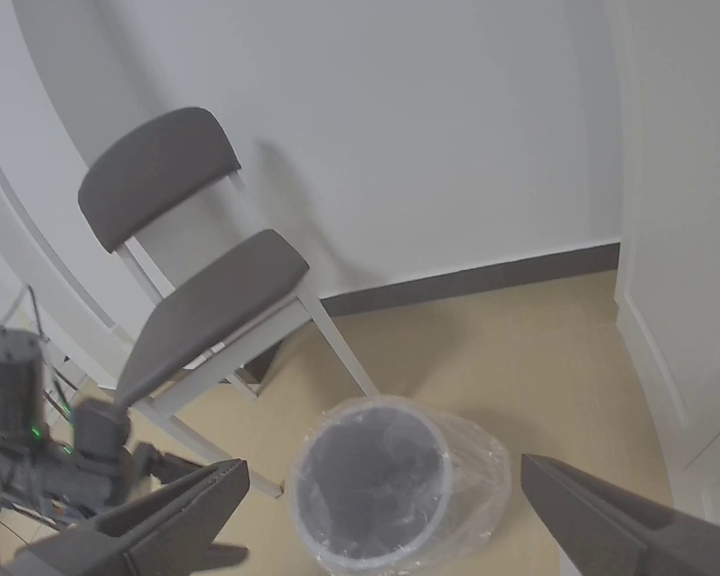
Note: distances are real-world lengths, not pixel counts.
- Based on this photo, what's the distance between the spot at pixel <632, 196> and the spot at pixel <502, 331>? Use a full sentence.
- From the spot at pixel <632, 196> to the spot at pixel <502, 331> it is 447 mm.
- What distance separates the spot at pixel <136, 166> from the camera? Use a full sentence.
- The camera depth at the spot at pixel <136, 166> is 571 mm.
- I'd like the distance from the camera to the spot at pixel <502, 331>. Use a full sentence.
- In camera coordinates, the spot at pixel <502, 331> has a depth of 724 mm.
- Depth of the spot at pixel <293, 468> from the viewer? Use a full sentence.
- The spot at pixel <293, 468> sits 386 mm from the camera.
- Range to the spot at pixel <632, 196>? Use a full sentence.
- Measured from the camera, the spot at pixel <632, 196> is 380 mm away.
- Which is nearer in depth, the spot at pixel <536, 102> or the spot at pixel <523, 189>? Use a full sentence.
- In the comparison between the spot at pixel <536, 102> and the spot at pixel <523, 189>, the closer to the camera is the spot at pixel <536, 102>.
